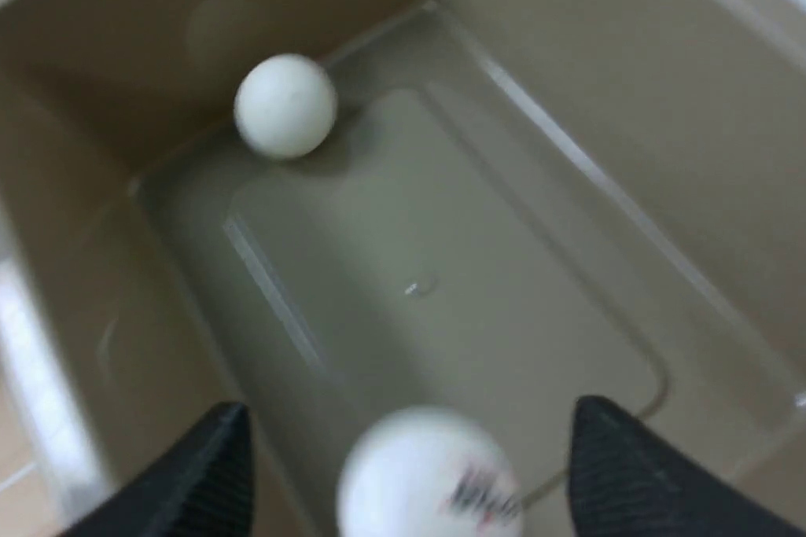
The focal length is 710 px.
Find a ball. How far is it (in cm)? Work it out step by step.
Location: (285, 101)
Opposite edges: (243, 139), (327, 75)
Size in pixels = sqrt((327 - 243)^2 + (139 - 75)^2) = 106 px
Physical size: about 4.4 cm
Distance = focal length * physical size / size in pixels = 710 * 4.4 / 106 = 29.5 cm
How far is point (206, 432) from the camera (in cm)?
10.3
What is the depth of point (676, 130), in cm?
24.6
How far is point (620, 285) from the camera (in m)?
0.26
